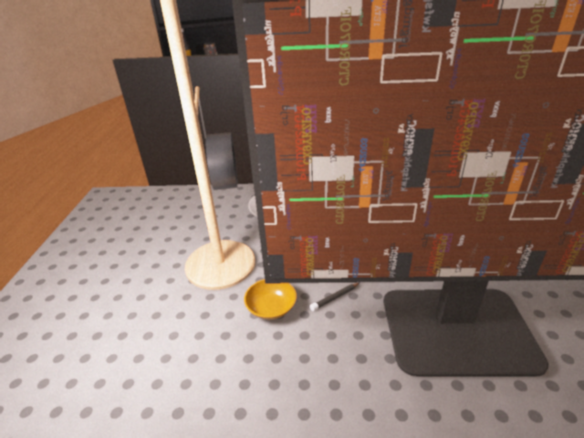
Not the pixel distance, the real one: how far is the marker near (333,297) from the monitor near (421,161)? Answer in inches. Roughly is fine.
13
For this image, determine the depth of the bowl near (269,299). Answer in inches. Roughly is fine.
28
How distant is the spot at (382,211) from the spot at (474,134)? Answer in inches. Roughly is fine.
5
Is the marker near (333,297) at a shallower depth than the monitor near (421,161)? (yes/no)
No
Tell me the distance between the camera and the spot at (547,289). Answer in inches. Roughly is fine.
28
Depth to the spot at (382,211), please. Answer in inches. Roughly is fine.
20
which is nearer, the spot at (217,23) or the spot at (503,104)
spot at (503,104)
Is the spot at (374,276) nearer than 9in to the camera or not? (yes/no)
No
